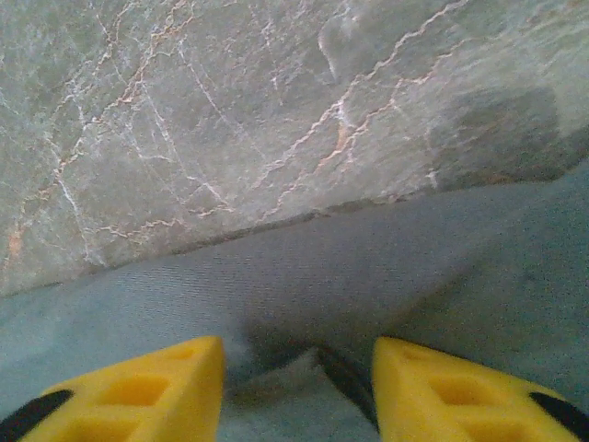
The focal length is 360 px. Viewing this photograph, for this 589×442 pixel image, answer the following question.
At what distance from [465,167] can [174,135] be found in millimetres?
98

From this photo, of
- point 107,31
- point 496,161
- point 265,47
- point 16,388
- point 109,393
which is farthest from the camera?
point 16,388

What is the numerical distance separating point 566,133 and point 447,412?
0.067 metres

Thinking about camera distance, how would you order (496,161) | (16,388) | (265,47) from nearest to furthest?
(496,161) → (265,47) → (16,388)

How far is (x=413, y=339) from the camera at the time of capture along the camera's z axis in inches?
3.83

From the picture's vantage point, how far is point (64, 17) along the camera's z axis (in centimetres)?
14.5

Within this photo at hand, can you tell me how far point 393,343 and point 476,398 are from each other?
20 millimetres

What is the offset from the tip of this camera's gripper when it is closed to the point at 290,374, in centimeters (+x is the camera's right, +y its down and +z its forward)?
(-0.3, 1.8, 2.8)

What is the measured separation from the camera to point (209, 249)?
0.427 feet

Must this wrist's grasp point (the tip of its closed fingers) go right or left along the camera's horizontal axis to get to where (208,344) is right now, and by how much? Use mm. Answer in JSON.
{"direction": "left", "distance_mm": 21}

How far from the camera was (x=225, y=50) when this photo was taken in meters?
0.115

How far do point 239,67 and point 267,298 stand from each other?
2.95 inches

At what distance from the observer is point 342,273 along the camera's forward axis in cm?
10.6

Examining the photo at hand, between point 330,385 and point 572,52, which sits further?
point 330,385

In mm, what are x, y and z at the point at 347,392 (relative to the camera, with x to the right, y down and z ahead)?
(16, 56, 114)

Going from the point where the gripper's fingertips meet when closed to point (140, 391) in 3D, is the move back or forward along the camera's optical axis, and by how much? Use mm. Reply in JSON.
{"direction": "back", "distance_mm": 20}

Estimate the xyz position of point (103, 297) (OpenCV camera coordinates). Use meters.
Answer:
(-0.084, 0.034, 0.154)

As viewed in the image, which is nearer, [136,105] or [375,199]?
[375,199]

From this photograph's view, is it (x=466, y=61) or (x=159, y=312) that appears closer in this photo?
(x=466, y=61)

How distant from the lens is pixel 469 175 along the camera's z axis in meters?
0.092

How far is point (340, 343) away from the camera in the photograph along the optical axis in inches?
4.34

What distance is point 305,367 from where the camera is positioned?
0.118 metres

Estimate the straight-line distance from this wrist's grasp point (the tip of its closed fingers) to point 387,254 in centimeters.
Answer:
3.6

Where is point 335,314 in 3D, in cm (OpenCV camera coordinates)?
(1.1, 2.9, 10.9)

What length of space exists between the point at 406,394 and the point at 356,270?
4.0cm

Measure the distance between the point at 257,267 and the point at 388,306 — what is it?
4.4cm

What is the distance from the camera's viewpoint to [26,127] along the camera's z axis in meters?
0.170
